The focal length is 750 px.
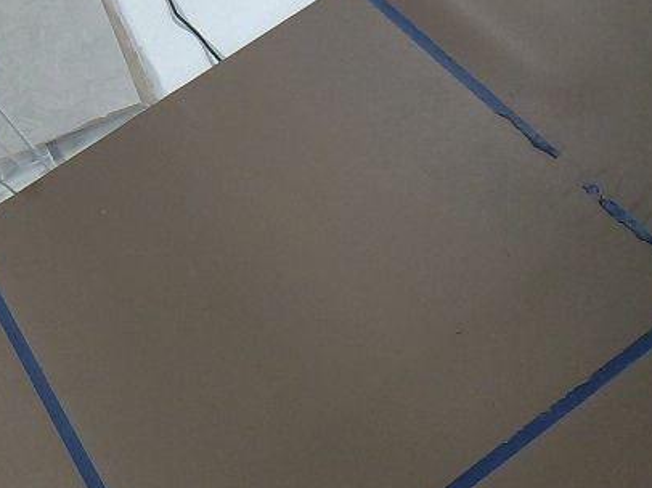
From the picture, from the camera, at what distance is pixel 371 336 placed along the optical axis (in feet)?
1.694

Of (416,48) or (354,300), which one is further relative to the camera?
(416,48)

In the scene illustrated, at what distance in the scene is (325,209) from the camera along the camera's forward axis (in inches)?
22.51

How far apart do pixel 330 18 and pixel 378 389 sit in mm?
338

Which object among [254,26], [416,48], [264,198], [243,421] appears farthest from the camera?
[254,26]

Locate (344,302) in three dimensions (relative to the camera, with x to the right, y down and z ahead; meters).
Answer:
(0.013, 0.042, 0.532)

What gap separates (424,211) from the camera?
558 millimetres

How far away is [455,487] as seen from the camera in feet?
1.506

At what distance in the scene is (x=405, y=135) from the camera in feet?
1.948

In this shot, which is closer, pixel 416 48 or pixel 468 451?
pixel 468 451

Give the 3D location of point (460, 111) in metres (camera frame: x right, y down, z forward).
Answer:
(0.105, -0.103, 0.597)

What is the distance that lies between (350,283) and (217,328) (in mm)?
102

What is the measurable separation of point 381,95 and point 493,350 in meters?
0.234

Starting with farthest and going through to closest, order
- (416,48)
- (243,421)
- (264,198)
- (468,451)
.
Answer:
(416,48) → (264,198) → (243,421) → (468,451)

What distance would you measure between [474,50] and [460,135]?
85mm

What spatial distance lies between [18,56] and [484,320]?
1.993 ft

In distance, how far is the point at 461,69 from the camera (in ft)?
2.021

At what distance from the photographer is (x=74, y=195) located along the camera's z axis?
0.612 meters

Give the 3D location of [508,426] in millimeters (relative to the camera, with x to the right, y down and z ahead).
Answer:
(117, 117, 473)

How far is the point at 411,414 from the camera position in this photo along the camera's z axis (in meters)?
0.485

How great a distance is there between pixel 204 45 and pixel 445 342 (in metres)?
0.464

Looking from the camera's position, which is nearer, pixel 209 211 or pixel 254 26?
pixel 209 211

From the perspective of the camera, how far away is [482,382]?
0.489 m
